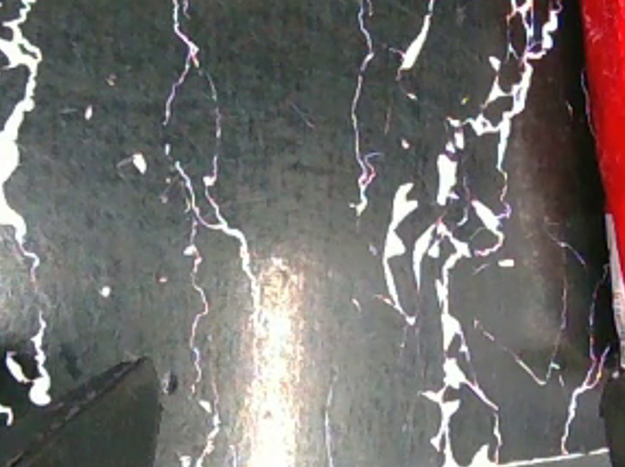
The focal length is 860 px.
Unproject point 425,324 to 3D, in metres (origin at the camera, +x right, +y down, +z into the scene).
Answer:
(0.032, 0.026, 0.242)

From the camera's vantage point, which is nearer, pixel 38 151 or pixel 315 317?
pixel 38 151

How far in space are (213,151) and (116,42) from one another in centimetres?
3.2

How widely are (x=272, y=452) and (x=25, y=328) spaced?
0.07m

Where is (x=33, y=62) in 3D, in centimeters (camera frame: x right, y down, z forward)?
(-5.8, -3.5, 18.6)

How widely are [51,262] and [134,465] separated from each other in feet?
0.21

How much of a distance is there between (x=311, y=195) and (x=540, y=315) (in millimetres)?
94

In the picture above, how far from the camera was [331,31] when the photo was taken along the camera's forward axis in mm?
229

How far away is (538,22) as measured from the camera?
0.899 feet

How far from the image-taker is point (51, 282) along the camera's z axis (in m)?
0.18

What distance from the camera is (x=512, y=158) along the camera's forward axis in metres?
0.27

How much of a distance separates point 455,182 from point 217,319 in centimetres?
8.7

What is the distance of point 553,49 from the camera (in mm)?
278

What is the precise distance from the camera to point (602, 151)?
10.86 inches

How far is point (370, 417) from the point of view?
0.754 feet

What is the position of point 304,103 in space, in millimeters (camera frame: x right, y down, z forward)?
(-2, -33, 223)

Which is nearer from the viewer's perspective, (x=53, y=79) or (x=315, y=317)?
(x=53, y=79)

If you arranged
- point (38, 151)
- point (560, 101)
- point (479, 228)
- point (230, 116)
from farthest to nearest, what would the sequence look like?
point (560, 101)
point (479, 228)
point (230, 116)
point (38, 151)

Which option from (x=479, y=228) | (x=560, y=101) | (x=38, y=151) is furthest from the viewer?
(x=560, y=101)

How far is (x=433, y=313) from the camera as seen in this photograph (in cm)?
24.4

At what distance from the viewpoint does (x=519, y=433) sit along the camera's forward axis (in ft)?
0.86

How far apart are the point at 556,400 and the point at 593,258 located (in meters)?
0.05

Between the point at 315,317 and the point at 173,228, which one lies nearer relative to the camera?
the point at 173,228
